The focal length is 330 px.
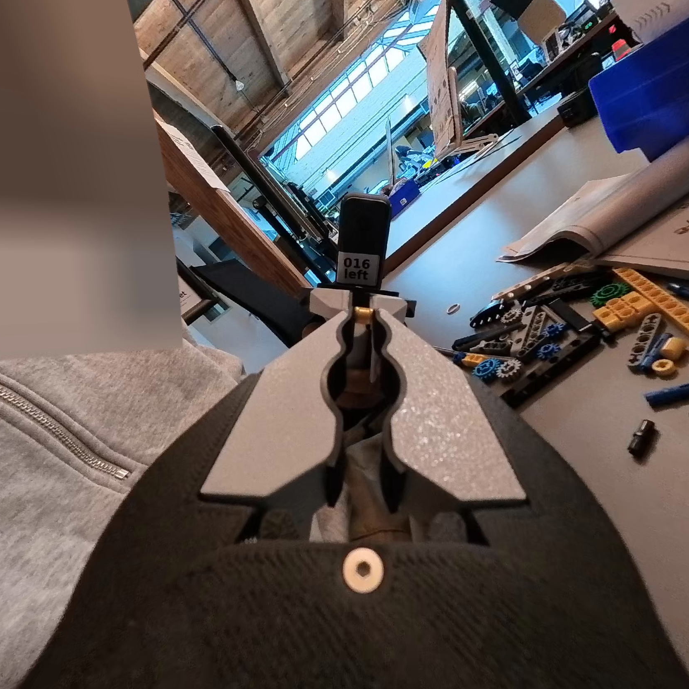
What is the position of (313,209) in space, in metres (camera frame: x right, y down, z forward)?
(-0.156, -0.719, 1.781)

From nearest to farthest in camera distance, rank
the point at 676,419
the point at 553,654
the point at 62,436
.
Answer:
the point at 553,654, the point at 676,419, the point at 62,436

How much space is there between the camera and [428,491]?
6.7cm

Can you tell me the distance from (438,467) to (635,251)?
9.42 inches

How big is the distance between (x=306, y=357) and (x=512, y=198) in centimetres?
61.0

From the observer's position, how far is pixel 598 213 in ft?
0.765

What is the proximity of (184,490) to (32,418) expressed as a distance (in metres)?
0.189

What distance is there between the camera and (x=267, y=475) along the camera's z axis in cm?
6.9

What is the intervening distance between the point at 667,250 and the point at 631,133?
173 millimetres

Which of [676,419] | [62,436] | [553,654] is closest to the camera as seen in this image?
[553,654]

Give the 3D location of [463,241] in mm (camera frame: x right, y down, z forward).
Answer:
(212, -181, 570)

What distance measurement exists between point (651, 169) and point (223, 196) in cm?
200.2

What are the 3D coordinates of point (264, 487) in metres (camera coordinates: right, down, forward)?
(-0.015, 0.028, 0.067)

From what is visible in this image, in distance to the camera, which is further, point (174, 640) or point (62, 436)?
point (62, 436)

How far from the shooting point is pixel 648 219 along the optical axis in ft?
0.726

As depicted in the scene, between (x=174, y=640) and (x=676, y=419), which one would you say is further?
(x=676, y=419)

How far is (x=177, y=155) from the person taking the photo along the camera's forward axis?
1789 mm

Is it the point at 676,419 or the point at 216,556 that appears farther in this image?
the point at 676,419

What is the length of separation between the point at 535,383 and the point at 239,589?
0.634 feet

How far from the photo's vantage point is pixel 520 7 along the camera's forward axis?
208.7 cm

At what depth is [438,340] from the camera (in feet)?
1.128

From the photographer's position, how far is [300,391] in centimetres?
8.9

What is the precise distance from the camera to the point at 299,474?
6.8cm
